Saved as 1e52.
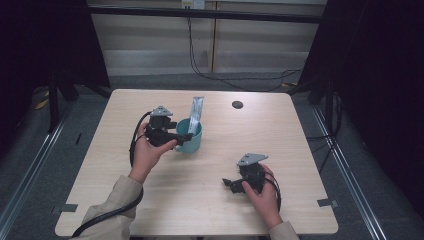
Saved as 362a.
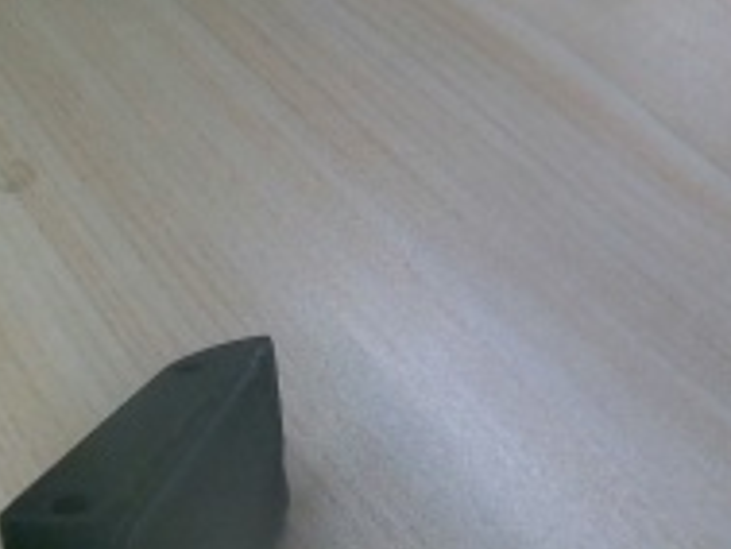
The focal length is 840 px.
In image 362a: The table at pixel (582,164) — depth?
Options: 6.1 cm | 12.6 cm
12.6 cm
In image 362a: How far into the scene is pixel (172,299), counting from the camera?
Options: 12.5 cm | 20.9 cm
12.5 cm
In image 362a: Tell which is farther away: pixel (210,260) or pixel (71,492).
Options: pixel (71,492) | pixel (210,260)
pixel (210,260)
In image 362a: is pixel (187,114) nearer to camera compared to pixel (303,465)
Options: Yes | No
No
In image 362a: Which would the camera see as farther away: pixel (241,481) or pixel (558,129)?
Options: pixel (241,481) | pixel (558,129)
pixel (558,129)
